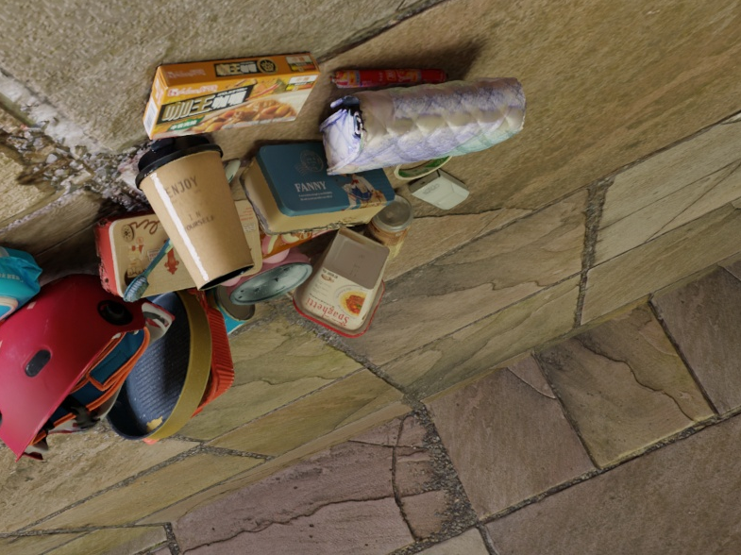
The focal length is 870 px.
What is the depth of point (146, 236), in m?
0.908
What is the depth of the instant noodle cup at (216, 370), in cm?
114.5
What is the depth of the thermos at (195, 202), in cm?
85.3
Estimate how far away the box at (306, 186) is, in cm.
95.4
